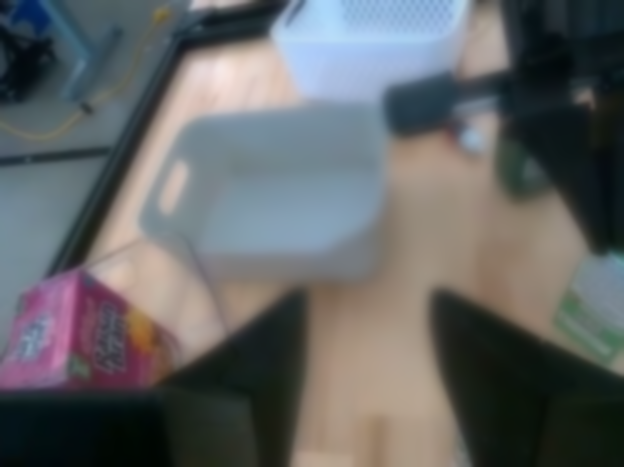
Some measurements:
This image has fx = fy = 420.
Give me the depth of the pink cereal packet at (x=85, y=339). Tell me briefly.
Approximately 24.5 centimetres.
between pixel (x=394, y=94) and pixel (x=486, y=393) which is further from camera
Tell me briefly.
Looks like pixel (x=394, y=94).
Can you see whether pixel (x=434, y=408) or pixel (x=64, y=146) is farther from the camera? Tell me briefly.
That would be pixel (x=64, y=146).
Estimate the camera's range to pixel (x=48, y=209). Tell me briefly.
Looks like 193.6 centimetres.
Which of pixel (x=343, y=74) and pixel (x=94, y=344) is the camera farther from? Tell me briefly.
That would be pixel (x=343, y=74).
